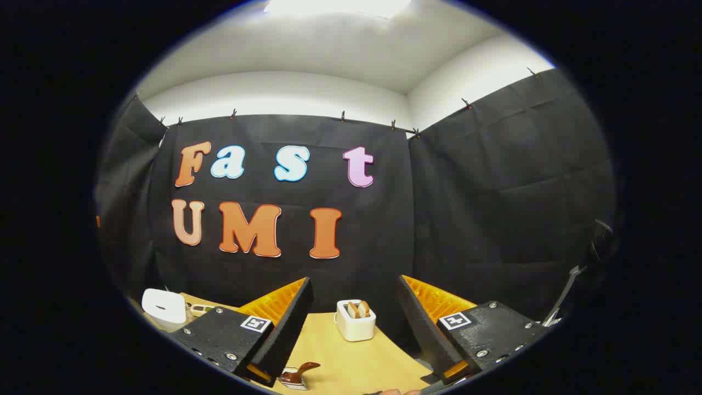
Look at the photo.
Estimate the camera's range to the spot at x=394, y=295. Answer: 95.1 centimetres
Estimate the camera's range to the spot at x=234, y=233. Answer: 79.1 centimetres
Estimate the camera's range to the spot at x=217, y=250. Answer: 73.9 centimetres
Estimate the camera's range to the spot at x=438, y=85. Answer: 133.9 centimetres
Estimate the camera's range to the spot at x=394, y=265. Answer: 100.9 centimetres
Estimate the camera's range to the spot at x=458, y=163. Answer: 95.2 centimetres
